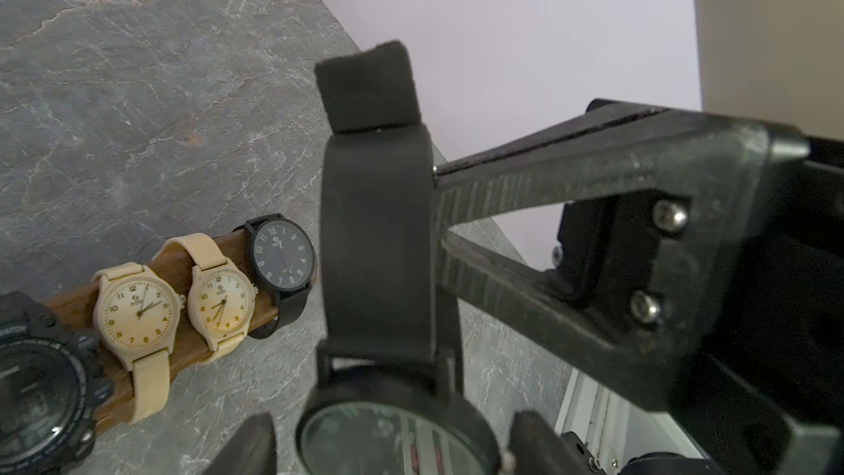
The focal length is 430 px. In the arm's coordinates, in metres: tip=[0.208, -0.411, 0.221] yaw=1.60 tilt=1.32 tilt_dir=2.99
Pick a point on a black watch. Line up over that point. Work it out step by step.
Black watch: pixel (394, 463)
Going straight down, the gripper lands at: (385, 438)
Error right in the picture: about -0.006 m (measured in the arm's xy plane; from this camera angle, the point appears right of the landing spot)
Error up in the picture: about -0.009 m
Picture right, in the arm's axes = (cos(yaw), sin(yaw)) = (cos(1.60), sin(1.60)) = (-0.029, 1.000)
Picture up, in the arm's axes = (-sin(yaw), cos(yaw)) = (-1.000, -0.029)
Move = error right * picture right + error up * picture up = -0.006 * (-0.029, 1.000) + (-0.009) * (-1.000, -0.029) = (0.009, -0.006) m
Goal = tip + move = (0.208, -0.411) + (0.009, -0.006) = (0.217, -0.417) m
Length of the move = sqrt(0.009^2 + (-0.006)^2) = 0.011 m
Already lined up (within 0.02 m)? 0.011 < 0.02, so yes
